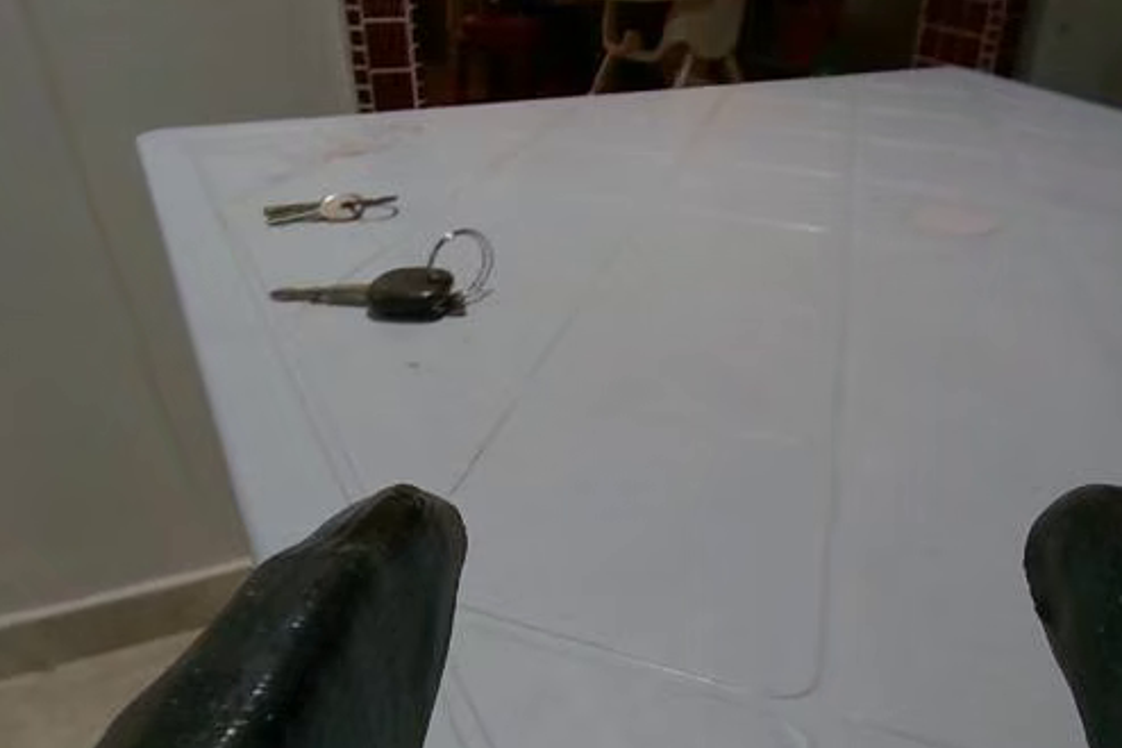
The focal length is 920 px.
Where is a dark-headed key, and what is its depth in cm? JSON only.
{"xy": [407, 294], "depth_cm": 36.7}
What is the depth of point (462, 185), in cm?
53.1
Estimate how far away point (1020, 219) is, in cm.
52.3
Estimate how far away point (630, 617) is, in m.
0.227
